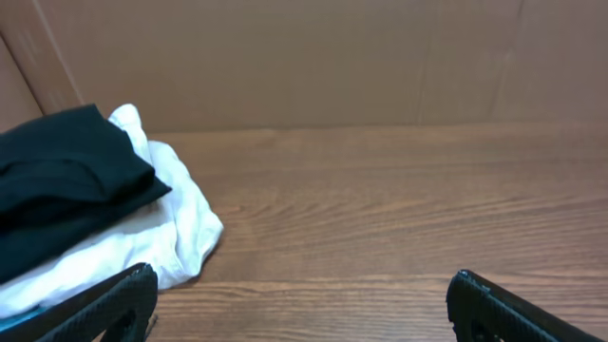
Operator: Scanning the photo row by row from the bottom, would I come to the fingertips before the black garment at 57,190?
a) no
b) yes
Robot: b)
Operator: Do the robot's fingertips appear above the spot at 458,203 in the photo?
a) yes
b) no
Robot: b)
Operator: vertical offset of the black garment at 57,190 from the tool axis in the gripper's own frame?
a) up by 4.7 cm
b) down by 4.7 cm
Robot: b)
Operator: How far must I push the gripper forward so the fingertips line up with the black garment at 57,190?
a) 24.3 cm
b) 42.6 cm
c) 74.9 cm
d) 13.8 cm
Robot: d)
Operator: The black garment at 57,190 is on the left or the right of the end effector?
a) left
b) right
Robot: a)
